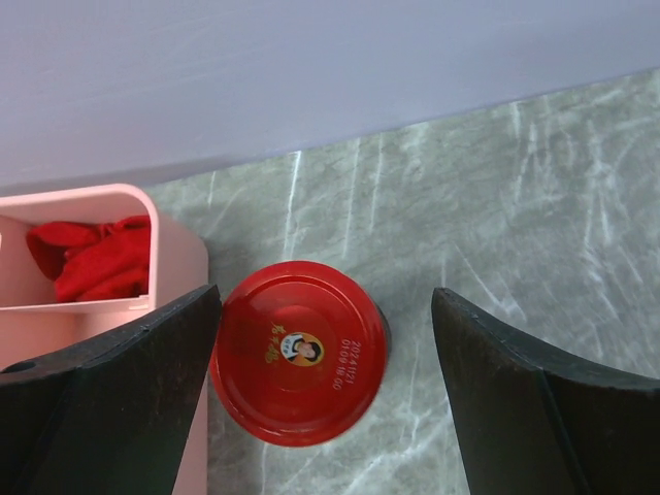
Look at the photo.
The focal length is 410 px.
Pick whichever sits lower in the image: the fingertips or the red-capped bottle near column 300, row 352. the red-capped bottle near column 300, row 352
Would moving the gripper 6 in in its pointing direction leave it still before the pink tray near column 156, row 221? no
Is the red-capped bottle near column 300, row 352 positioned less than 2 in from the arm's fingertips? yes
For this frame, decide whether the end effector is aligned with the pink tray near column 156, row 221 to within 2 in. no
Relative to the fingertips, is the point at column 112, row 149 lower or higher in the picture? higher
